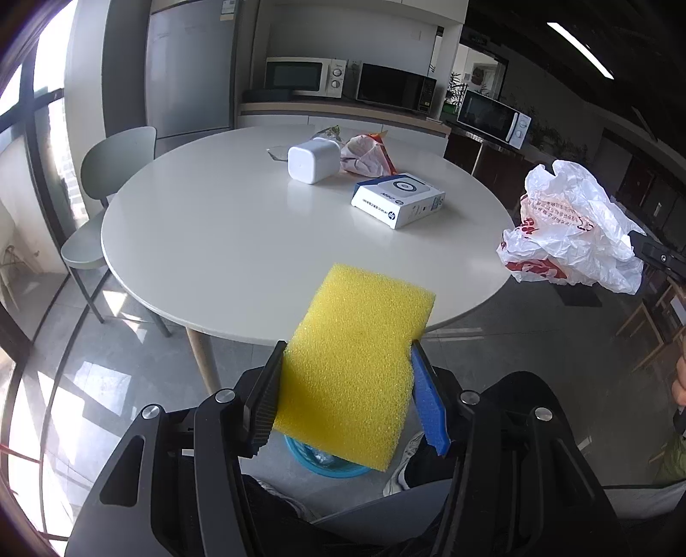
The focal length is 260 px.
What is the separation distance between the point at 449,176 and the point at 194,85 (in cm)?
125.8

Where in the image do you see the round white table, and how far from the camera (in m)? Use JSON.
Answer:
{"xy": [239, 240], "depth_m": 0.259}

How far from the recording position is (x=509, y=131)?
1.169m

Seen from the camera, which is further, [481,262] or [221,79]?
[221,79]

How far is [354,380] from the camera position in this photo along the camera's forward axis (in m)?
0.103

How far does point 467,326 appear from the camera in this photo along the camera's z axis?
1172 millimetres

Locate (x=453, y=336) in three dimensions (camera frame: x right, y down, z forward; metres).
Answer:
(0.489, 0.243, 1.120)

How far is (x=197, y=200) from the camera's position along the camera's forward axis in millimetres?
314

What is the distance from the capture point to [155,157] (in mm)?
1038

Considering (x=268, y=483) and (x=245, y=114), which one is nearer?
(x=268, y=483)

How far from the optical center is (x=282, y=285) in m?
0.221

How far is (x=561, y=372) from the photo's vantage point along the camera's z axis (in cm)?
100.2

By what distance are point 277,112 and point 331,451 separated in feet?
4.769

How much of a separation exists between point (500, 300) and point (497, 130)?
3.420 feet

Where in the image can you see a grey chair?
(115, 172)

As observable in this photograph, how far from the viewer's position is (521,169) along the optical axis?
1.838 metres

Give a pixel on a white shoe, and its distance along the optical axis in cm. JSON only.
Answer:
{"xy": [397, 476], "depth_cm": 61.7}

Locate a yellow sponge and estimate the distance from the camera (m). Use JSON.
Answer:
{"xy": [356, 364], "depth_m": 0.107}

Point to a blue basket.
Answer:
(338,469)

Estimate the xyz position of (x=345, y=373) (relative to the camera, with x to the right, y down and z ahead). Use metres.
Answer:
(-0.001, 0.037, 0.104)

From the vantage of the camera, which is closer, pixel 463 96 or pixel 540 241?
pixel 540 241

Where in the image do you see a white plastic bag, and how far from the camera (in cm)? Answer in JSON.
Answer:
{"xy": [570, 232], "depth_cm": 12.3}

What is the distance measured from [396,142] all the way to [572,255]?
0.684m
